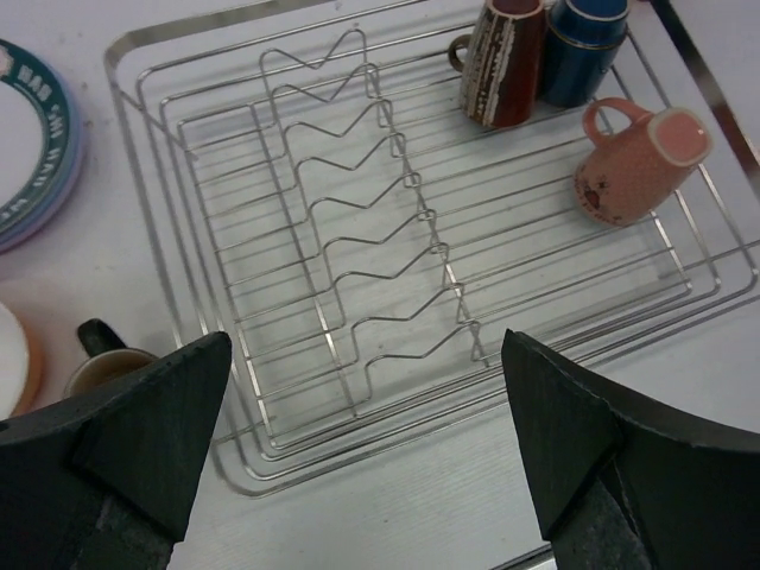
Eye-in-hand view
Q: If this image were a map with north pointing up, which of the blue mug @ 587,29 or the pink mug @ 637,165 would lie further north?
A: The blue mug
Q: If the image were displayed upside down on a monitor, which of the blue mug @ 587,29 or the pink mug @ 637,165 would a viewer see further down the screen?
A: The blue mug
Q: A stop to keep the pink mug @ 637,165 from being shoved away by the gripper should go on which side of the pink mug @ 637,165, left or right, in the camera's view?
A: Right
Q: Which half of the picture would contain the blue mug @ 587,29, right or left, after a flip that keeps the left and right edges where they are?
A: Right
